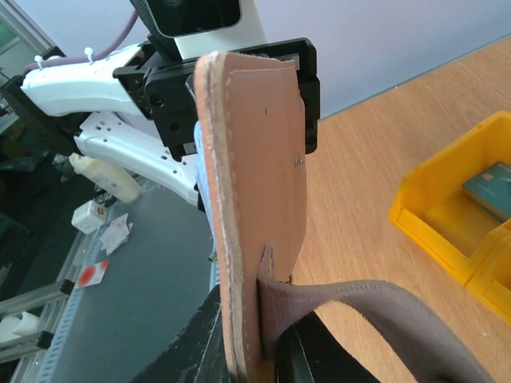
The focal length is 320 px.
Input: Which side would I find the yellow tray at 432,209 on relative to my fingers, left or right? Answer in JSON.
Output: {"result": "right"}
Input: Project the fingertip-to-yellow tray at 432,209 vector onto the approach axis: how long is it, in centimetres? Answer in JSON.
Output: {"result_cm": 29.1}
